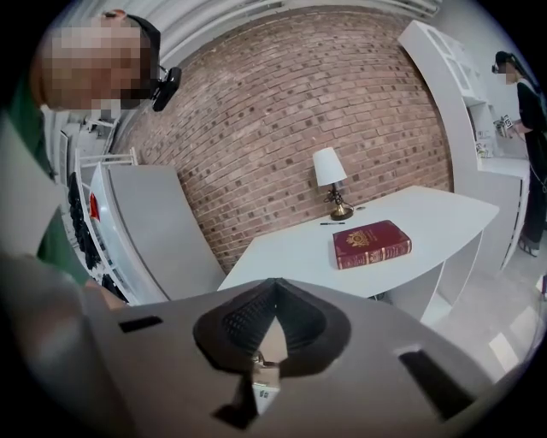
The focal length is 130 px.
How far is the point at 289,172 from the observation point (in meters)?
0.77

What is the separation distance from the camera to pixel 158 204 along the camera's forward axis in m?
0.62

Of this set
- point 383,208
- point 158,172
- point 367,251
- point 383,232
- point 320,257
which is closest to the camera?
point 367,251

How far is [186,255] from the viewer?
2.337 feet

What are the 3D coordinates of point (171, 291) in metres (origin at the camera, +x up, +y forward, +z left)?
(-0.418, 0.523, 0.568)

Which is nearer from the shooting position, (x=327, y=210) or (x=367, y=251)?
(x=367, y=251)

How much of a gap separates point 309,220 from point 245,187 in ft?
1.57

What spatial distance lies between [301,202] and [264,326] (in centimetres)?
76.2

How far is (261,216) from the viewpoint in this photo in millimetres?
875

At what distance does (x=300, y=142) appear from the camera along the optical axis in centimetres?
70.7

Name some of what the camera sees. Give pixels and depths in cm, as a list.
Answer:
- lamp (332,180): 57.7 cm
- pen (332,223): 65.0 cm

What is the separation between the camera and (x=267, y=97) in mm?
648

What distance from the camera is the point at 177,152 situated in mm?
837

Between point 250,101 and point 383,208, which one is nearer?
point 383,208

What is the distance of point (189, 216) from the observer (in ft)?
2.76

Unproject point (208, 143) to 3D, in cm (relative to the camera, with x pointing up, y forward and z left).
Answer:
(50.5, 78.5, 48.2)

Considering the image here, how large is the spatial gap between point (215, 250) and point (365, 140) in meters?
1.37

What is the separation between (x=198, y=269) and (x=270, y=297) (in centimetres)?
90.0
